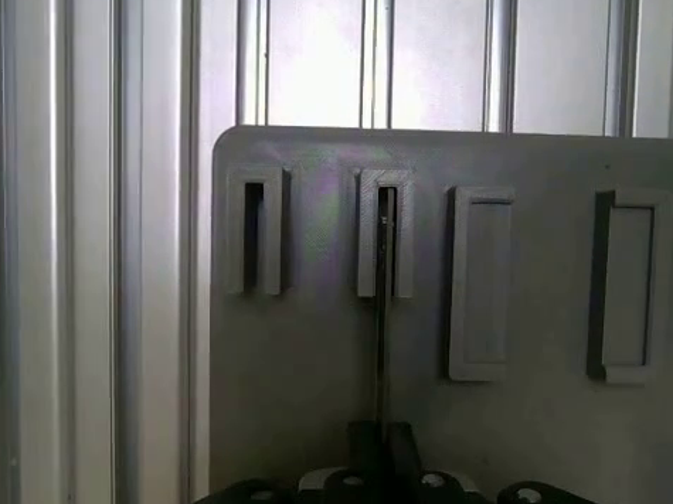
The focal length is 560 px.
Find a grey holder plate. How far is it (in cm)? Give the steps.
Location: (510, 215)
Opposite edges: (497, 489), (509, 135)
Size in the image = √((509 − 497)² + (489 − 135)²) = 354 px
True size ≈ 11.3 cm
Depth = focal length × true size / size in the image = 560 × 11.3 / 354 = 17.9 cm
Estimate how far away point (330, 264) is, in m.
0.174
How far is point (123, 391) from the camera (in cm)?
18.3
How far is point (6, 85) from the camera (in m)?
0.177
